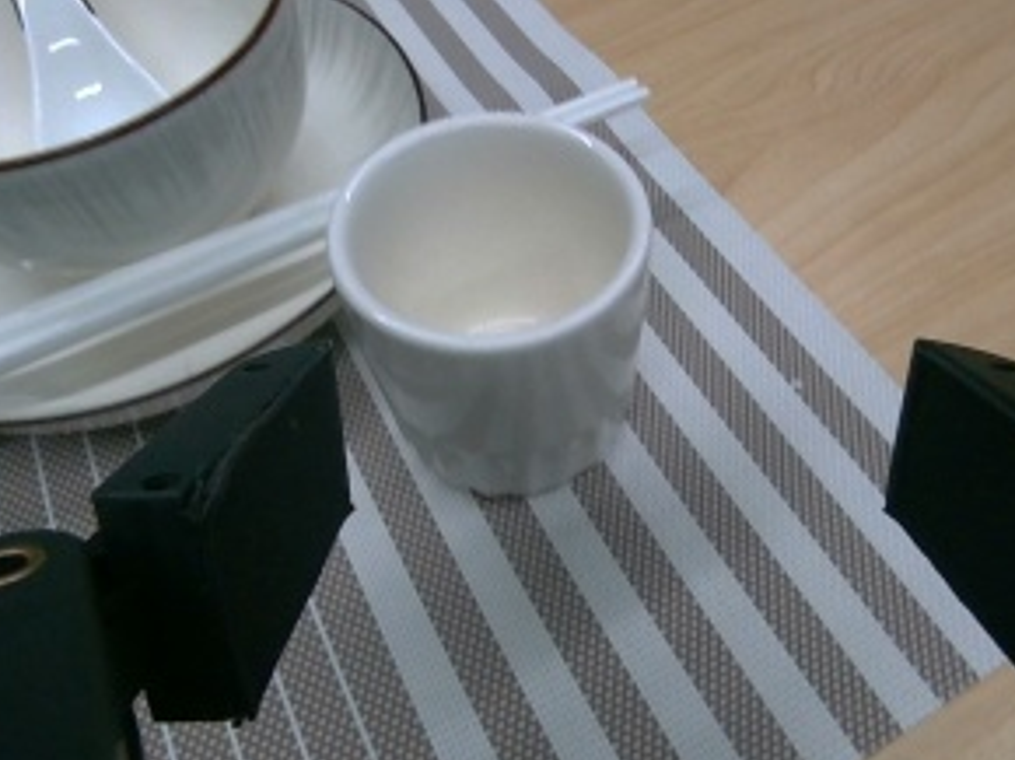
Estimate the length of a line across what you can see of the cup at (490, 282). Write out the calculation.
Real span ≈ 8.7 cm
Opposite edges: (490, 113), (490, 495)
Span in the image = 495 - 113 = 382 px
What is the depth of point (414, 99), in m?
0.23
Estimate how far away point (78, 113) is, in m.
0.21
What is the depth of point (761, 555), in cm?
18.6
